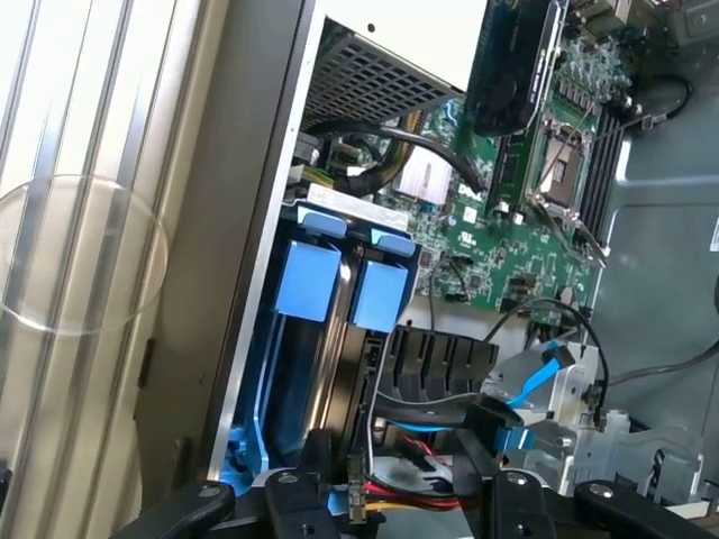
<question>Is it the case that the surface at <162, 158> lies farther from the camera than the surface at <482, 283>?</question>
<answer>Nope</answer>
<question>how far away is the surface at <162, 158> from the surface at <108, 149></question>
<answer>Approximately 0.030 m</answer>
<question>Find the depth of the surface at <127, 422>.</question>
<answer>Approximately 0.283 m</answer>
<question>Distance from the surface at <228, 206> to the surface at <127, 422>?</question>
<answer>Approximately 0.197 m</answer>
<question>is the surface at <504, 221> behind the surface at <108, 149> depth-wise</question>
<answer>Yep</answer>
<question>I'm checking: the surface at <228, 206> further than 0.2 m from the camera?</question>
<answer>Nope</answer>
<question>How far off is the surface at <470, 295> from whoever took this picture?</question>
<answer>Approximately 0.381 m</answer>
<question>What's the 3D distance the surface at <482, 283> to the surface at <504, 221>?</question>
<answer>Approximately 0.059 m</answer>
